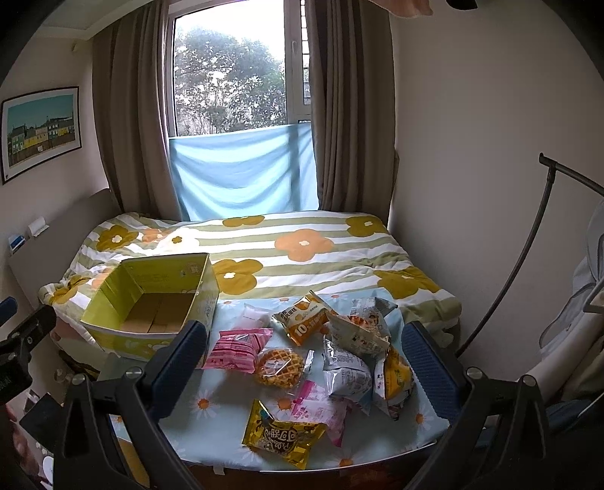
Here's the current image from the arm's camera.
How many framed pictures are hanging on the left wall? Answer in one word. One
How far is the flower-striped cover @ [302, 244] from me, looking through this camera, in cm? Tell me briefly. Roughly 115.5 centimeters from the viewpoint.
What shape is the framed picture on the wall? The framed picture is rectangular.
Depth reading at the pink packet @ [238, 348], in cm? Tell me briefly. The pink packet @ [238, 348] sits about 37.0 centimeters away.
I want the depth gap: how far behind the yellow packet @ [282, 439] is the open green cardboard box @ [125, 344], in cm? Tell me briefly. Something like 7.8 centimeters.
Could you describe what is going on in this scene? A bedroom is seen from above a table covered with a pale blue, daisy-patterned cloth, where a pile of colorful packets lies beside an open container. Behind it is a bed with a striped floral cover, under a window with brown curtains and trees outside. Dark gripper parts reach in from both sides of the view.
